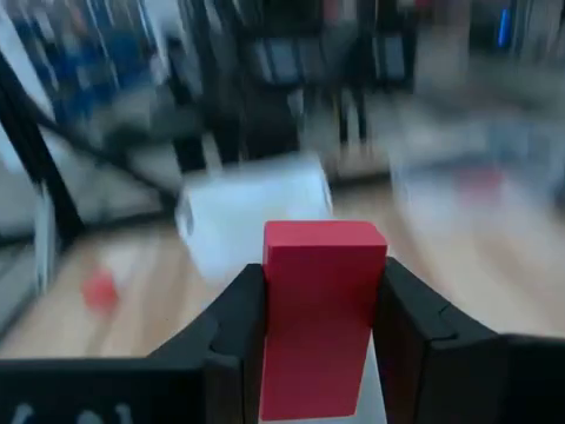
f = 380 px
Which has the larger depth value, the spot at pixel <324, 194> or the spot at pixel <54, 24>?
Answer: spot at pixel <54, 24>
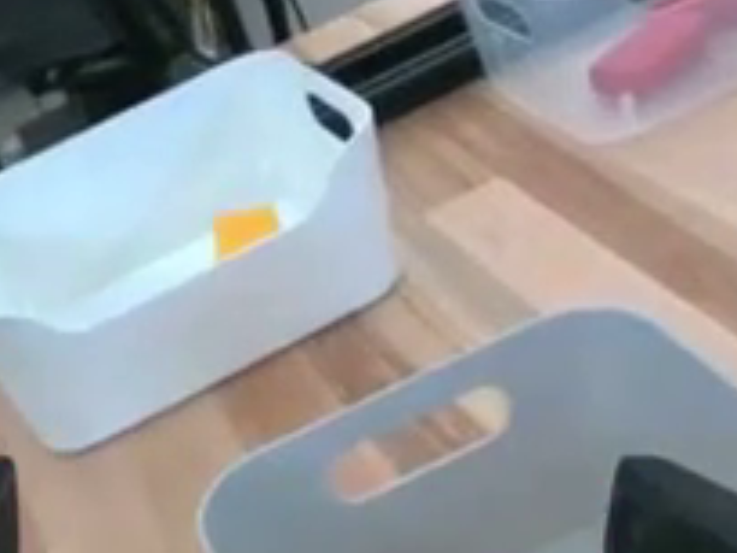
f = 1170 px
Which has the larger depth value, the spot at pixel <229, 301> or the spot at pixel <276, 84>?
Answer: spot at pixel <276, 84>
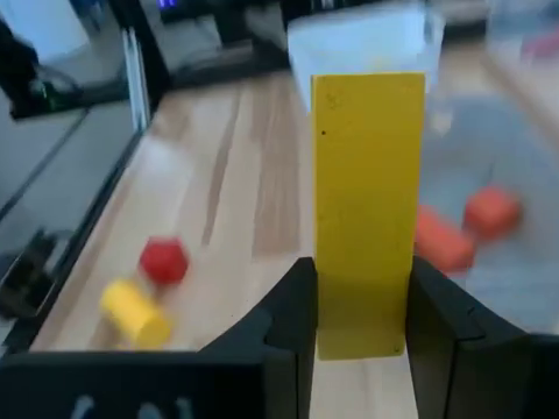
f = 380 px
Which has the larger depth value, the spot at pixel <457, 91> or the spot at pixel <57, 290>?
Answer: spot at pixel <457, 91>
